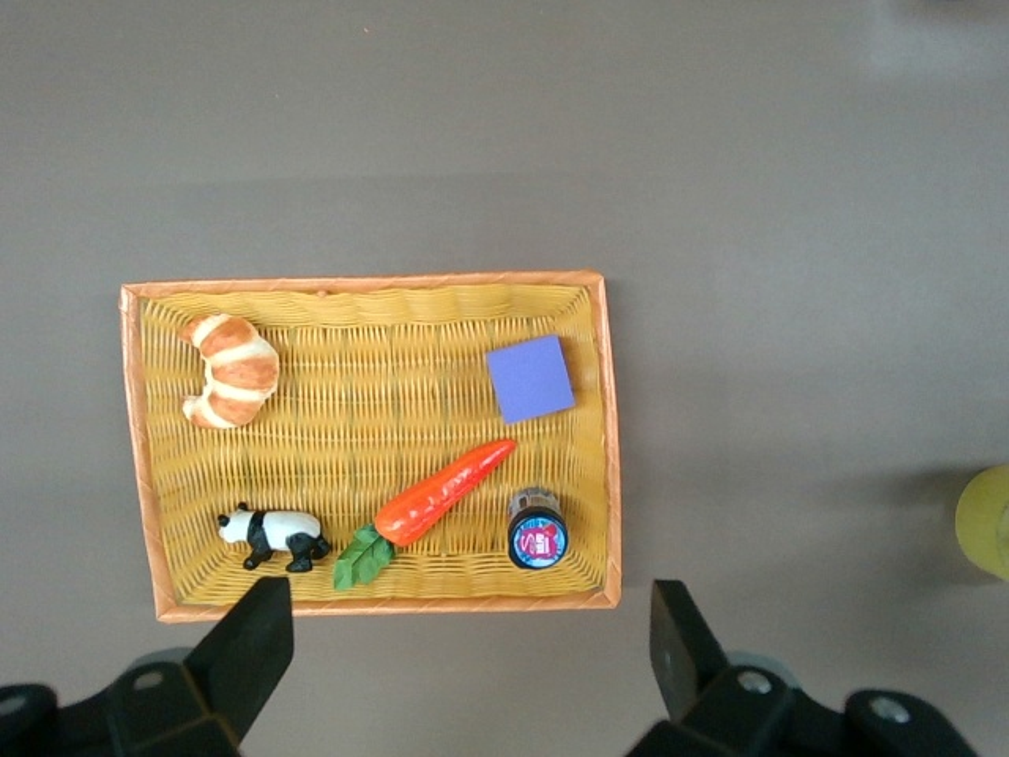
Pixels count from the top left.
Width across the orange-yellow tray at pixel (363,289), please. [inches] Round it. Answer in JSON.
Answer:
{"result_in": 11}
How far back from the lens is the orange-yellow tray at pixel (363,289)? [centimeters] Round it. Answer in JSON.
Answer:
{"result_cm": 50}
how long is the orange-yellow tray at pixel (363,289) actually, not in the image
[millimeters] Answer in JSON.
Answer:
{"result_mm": 398}
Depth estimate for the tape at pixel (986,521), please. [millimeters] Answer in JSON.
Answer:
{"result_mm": 552}
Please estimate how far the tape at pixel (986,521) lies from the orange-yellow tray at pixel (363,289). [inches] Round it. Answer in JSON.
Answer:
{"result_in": 23}
